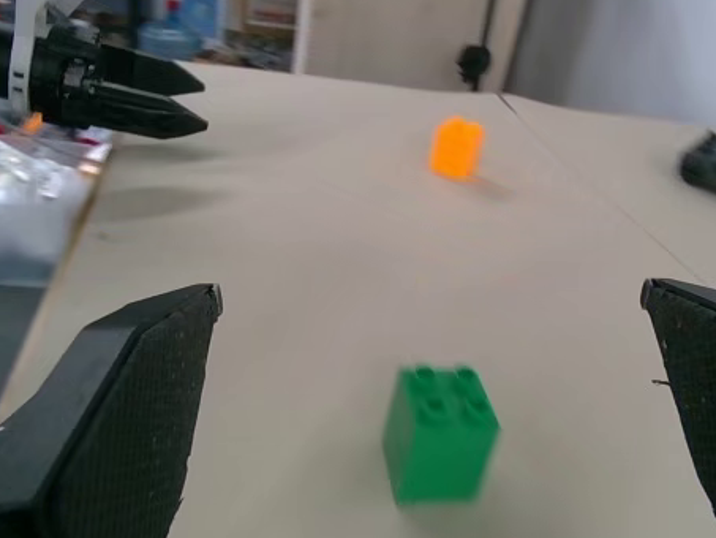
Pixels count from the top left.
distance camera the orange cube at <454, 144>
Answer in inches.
Approximately 20 in
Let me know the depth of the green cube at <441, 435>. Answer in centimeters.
Approximately 21 cm
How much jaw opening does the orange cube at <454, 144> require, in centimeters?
Approximately 4 cm
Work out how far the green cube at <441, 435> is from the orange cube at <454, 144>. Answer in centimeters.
Approximately 32 cm
